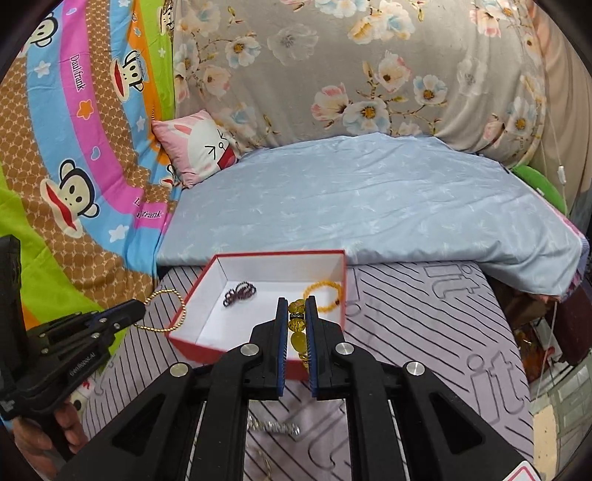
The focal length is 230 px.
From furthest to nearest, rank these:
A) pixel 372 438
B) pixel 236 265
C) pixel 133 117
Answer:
pixel 133 117 → pixel 236 265 → pixel 372 438

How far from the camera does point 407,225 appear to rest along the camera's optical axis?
1.372 ft

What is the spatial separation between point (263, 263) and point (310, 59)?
90.5cm

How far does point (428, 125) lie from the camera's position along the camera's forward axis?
844 millimetres

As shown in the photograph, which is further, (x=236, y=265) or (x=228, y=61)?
(x=228, y=61)

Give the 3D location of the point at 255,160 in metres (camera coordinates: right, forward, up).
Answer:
(-0.189, 0.972, 0.398)

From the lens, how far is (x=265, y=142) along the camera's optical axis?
3.500ft

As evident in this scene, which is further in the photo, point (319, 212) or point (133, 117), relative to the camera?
point (133, 117)

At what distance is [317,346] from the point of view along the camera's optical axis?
0.254ft

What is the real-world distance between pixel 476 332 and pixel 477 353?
0.117 feet

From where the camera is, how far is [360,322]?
0.997ft

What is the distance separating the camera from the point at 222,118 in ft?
3.224

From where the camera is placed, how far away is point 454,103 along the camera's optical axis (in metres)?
0.698

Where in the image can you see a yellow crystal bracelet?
(297, 326)

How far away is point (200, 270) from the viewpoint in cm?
46.7

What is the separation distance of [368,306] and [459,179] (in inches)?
22.70

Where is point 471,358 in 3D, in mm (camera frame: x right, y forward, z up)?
(226, 208, -142)

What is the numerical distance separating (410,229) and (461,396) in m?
0.314
